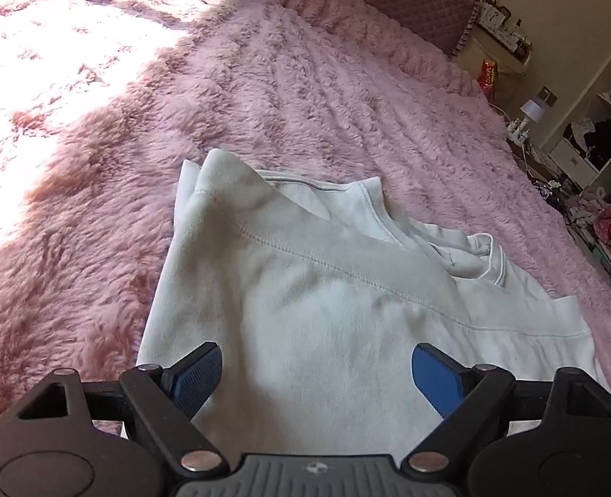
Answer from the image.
> What's the depth to the pink bed cover at pixel (53, 117)?
22.8 cm
> Tell me whether the spot at (558, 106) is closer to the camera than the spot at (440, 126). Yes or no?
No
> How far from the camera would you say the spot at (301, 11) is?
117.9 cm
> I'd like to know how much farther the spot at (603, 319) is than the spot at (59, 93) from where the camera is.
27.2 cm
